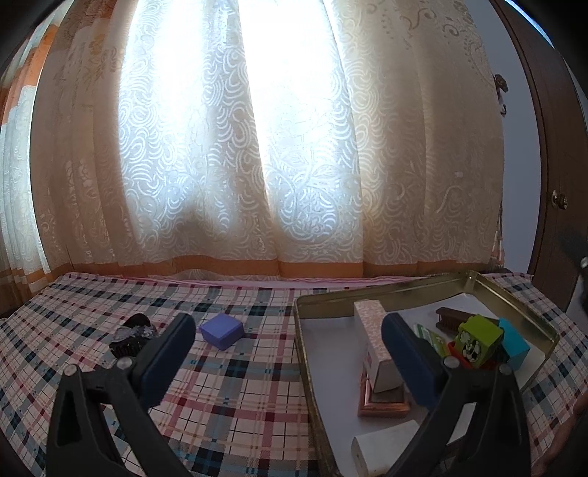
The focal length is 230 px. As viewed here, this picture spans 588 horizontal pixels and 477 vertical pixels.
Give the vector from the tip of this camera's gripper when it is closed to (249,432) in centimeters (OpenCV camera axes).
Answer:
(-3.0, 11.1, 0.4)

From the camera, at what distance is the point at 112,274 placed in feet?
1.336

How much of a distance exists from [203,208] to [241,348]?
0.802 ft

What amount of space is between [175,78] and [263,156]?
0.234 meters

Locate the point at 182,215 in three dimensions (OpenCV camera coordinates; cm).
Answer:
(-19.8, -6.8, 38.8)

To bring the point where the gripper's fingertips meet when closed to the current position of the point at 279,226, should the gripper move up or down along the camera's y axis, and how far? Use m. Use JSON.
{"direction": "up", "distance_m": 0.074}

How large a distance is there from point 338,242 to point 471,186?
0.274 metres

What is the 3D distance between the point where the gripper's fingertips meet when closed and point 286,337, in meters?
0.140

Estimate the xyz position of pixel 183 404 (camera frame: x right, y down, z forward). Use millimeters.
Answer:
(-96, 142, 154)

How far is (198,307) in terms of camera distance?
311 millimetres

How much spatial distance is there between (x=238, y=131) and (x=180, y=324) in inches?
11.09

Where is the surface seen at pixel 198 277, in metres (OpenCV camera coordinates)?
(-0.179, 0.053, 0.425)

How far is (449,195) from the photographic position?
0.985ft

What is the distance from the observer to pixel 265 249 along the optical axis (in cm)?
36.9

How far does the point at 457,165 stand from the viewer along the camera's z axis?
27.6cm

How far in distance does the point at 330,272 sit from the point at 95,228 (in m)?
0.515

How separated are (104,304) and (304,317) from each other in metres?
0.353

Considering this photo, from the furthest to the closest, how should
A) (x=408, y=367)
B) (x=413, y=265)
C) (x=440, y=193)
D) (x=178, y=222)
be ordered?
(x=178, y=222) → (x=413, y=265) → (x=440, y=193) → (x=408, y=367)

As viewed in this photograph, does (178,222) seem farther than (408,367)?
Yes

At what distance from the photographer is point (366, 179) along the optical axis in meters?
0.324

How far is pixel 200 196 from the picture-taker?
0.364 metres

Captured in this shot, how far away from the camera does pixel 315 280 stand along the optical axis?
374mm

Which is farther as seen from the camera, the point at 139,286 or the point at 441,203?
the point at 139,286

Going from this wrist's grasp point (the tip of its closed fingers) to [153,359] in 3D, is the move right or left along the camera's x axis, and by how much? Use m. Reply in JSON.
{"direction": "left", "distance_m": 0.048}

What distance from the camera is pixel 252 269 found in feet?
1.258

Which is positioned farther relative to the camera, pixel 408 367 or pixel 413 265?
pixel 413 265

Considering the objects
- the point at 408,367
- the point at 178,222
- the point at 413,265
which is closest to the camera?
the point at 408,367
